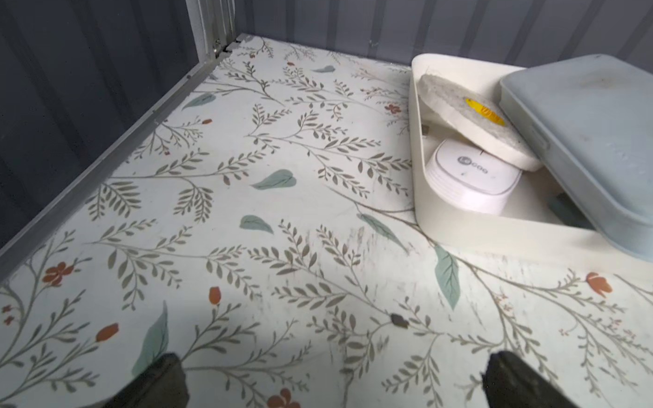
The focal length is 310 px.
Input: Looking at this photo, would you say the spot at pixel (425,26) is nearer to the camera than the spot at pixel (609,401)?
A. Yes
B. No
Output: B
Input: camera distance: the spot at pixel (459,20) less than the spot at pixel (2,177)?
A. Yes
B. No
Output: B
Input: Quick one: depth of the spot at pixel (16,81)?
A. 212 millimetres
B. 23 millimetres
C. 48 millimetres
D. 101 millimetres
Output: A
Input: Tell me the distance from the viewpoint to the spot at pixel (275,120).
A. 269 millimetres
B. 125 millimetres
Output: A
Input: I'm wondering how far the spot at pixel (609,401) is from the spot at pixel (425,26).
A. 596 millimetres
B. 981 millimetres
C. 362 millimetres
Output: C
Input: Estimate the distance from the camera to the spot at pixel (167,183).
A. 425 millimetres
B. 213 millimetres
Output: B
Input: Based on this photo, what's the distance between the spot at pixel (459,20) and the spot at pixel (16,81)?
A. 3671 millimetres
B. 1772 millimetres
C. 413 millimetres
D. 855 millimetres
Output: C
Input: distance from the spot at pixel (2,177) to the spot at pixel (167,183)?
A. 114 millimetres
B. 74 millimetres
C. 48 millimetres
Output: A
